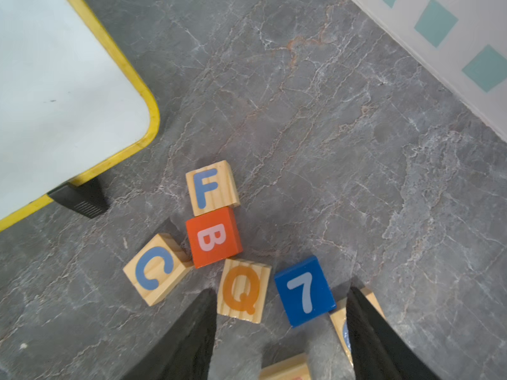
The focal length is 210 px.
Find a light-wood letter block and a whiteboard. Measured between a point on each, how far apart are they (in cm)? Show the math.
Light-wood letter block: pixel (243, 285), depth: about 13.1 cm
Whiteboard: pixel (66, 111), depth: about 12.2 cm
Gap in the image plane: about 14.0 cm
Depth gap = 13.1 - 12.2 = 0.9 cm
Straight-line distance = sqrt(gap in the image plane^2 + depth gap^2) = sqrt(14.0^2 + 0.9^2) = 14.0 cm
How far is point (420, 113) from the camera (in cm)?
16.6
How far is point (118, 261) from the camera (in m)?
0.151
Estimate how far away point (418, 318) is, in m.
0.136
